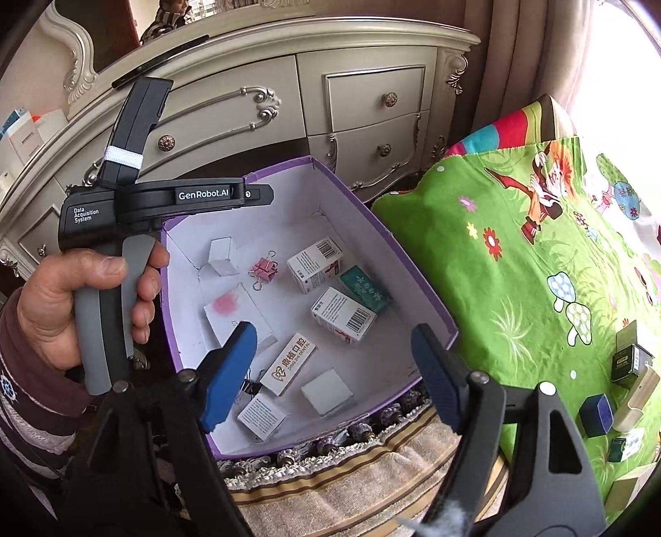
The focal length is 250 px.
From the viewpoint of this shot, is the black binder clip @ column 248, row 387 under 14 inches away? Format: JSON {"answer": true}
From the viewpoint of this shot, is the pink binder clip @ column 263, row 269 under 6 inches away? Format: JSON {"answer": false}
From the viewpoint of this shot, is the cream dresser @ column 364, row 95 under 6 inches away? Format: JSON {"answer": false}
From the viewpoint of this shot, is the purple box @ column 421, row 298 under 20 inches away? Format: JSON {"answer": true}
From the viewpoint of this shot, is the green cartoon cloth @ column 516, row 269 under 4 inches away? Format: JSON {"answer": false}
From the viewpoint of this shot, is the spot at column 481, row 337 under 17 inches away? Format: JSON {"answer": true}
